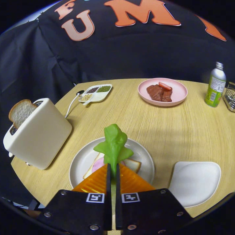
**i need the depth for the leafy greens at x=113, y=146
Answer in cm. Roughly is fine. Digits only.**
15

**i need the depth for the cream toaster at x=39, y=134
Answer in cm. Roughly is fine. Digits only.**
24

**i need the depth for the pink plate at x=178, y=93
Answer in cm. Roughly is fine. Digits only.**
38

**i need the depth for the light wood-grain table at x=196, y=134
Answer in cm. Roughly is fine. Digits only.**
24

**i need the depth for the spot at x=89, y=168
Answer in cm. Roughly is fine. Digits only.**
23

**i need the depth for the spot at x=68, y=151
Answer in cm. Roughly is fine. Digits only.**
31

